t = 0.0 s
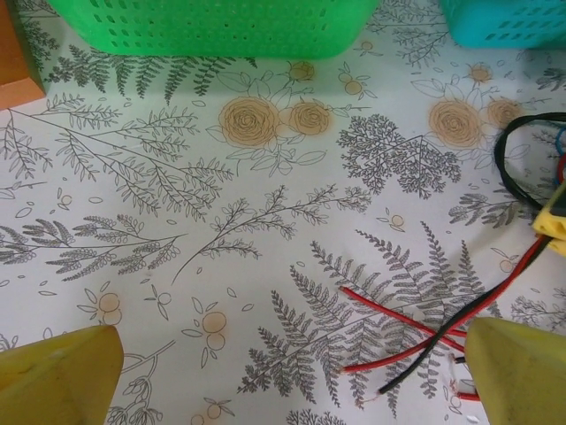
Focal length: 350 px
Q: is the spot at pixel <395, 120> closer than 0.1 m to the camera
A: no
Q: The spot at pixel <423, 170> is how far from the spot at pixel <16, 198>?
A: 0.25 m
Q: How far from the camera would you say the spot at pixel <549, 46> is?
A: 0.27 m
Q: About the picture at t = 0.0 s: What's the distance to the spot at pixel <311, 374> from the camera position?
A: 0.18 m
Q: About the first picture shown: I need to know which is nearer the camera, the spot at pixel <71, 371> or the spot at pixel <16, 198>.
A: the spot at pixel <71, 371>
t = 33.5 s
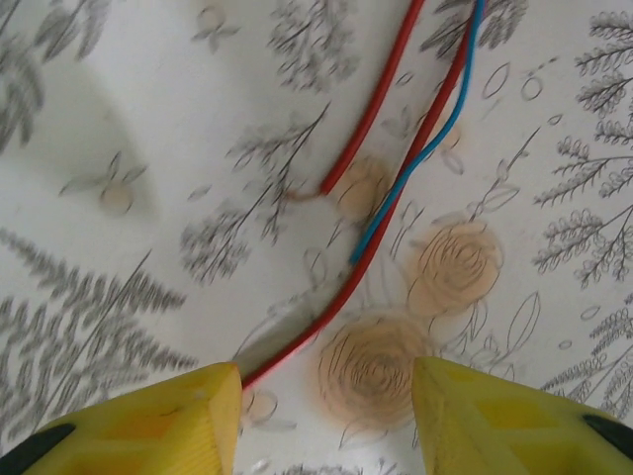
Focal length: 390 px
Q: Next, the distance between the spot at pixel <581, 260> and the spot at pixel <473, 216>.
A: 0.04 m
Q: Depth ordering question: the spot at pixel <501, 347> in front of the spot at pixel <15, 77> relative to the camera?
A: no
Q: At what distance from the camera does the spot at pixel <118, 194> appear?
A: 0.10 m
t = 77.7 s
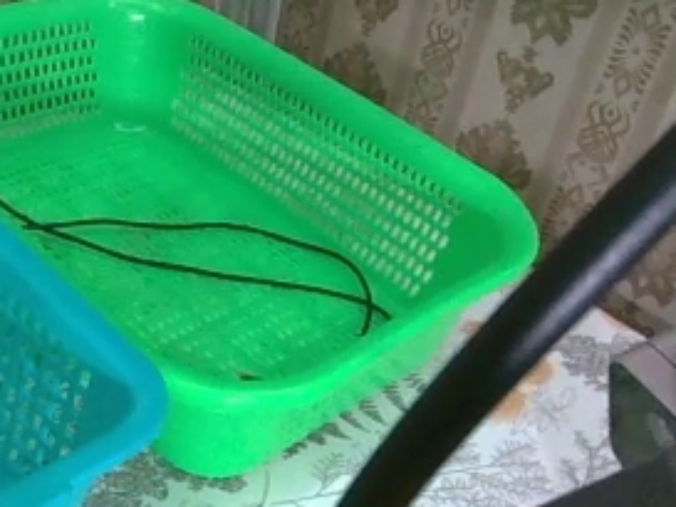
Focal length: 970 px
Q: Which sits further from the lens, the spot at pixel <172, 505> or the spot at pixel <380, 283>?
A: the spot at pixel <380, 283>
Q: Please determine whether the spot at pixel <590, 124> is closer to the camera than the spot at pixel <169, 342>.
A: no
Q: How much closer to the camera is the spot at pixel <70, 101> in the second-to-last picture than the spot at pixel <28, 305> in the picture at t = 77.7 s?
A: 0.31 m
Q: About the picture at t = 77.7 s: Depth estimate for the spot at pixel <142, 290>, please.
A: 0.57 m
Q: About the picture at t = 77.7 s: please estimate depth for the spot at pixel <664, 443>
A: 0.22 m
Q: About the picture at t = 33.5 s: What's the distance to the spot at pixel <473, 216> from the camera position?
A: 0.11 m
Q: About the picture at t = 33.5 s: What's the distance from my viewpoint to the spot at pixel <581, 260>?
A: 0.12 m
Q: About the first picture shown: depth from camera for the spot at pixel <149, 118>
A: 0.23 m
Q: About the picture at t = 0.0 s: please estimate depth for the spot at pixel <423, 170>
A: 0.23 m
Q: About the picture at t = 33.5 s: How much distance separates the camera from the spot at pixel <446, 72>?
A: 0.11 m
